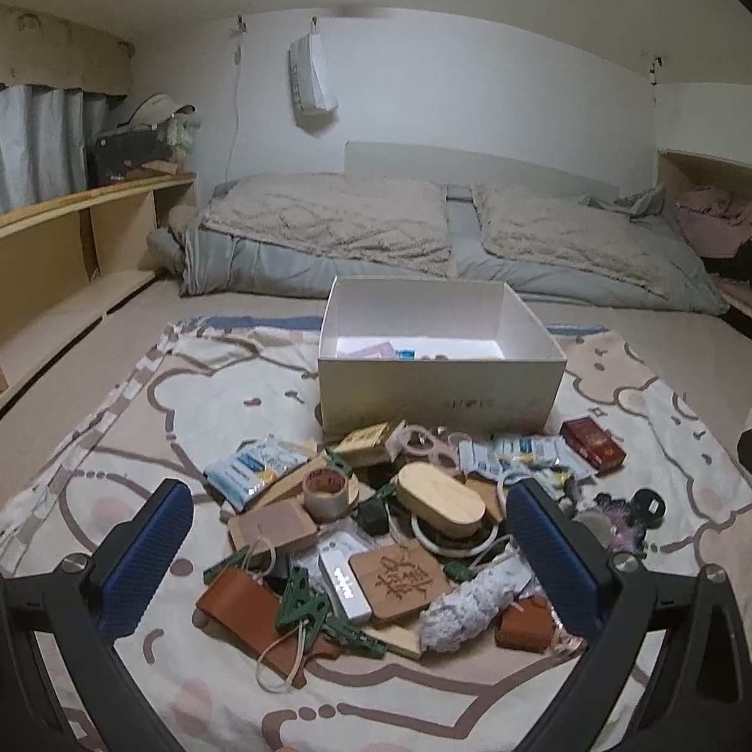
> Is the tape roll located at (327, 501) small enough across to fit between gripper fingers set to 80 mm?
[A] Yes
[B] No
A
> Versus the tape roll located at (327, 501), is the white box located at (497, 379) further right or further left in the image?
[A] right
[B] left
A
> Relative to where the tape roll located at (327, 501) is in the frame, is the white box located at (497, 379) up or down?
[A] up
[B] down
A
